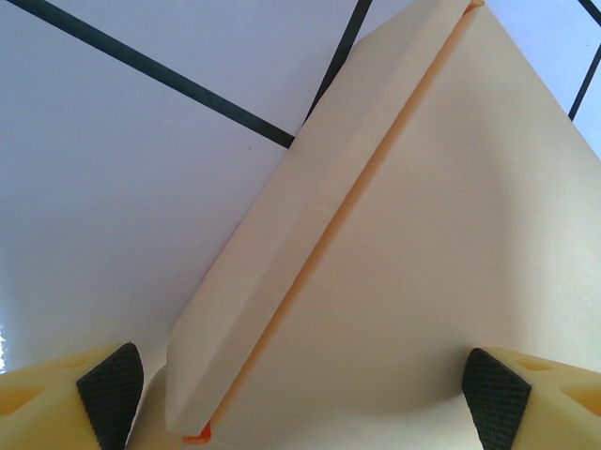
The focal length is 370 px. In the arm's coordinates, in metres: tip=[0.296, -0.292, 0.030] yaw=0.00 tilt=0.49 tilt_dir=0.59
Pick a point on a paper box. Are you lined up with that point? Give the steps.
Paper box: at (441, 244)
Spot straight below the gripper: (304, 362)
Gap right in the picture ≈ 0.026 m
Gap up in the picture ≈ 0.032 m
Picture right, in the arm's axes = (cos(yaw), sin(yaw)) = (cos(0.00), sin(0.00)) = (1.000, 0.000)
Picture up, in the arm's axes = (-sin(yaw), cos(yaw)) = (0.000, 1.000)
Move = gap right × picture right + gap up × picture up = 0.026 × (1.000, 0.000) + 0.032 × (0.000, 1.000) = (0.026, 0.032) m
Target = tip + move = (0.296, -0.292) + (0.026, 0.032) = (0.322, -0.260) m
Distance to move = √(0.026² + 0.032²) = 0.041 m
Lined up (within 0.02 m)? 0.041 ≥ 0.02, so no
